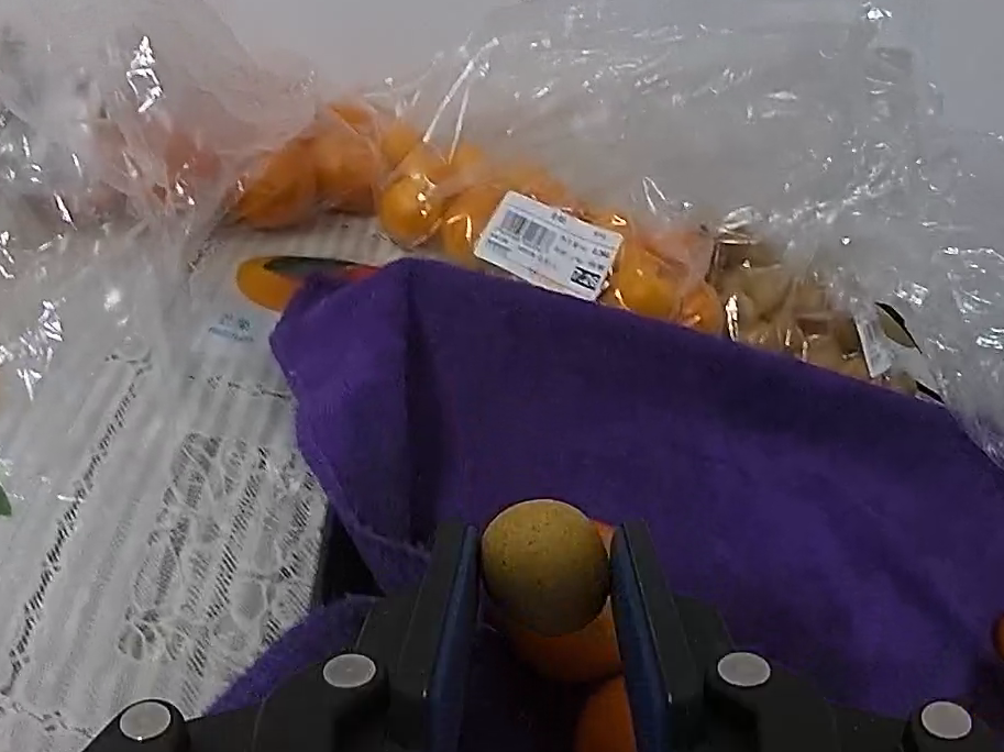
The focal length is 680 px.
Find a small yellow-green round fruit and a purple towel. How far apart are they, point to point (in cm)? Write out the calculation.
Small yellow-green round fruit: at (543, 561), depth ≈ 11.1 cm
Purple towel: at (856, 541), depth ≈ 23.9 cm
Gap across the image ≈ 12.8 cm
Depth gap = 23.9 - 11.1 = 12.8 cm
Total distance = √(gap across the image² + depth gap²) = √(12.8² + 12.8²) = 18.1 cm
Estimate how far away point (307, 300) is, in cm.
23.3
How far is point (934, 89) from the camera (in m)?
0.349
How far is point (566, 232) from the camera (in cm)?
29.5
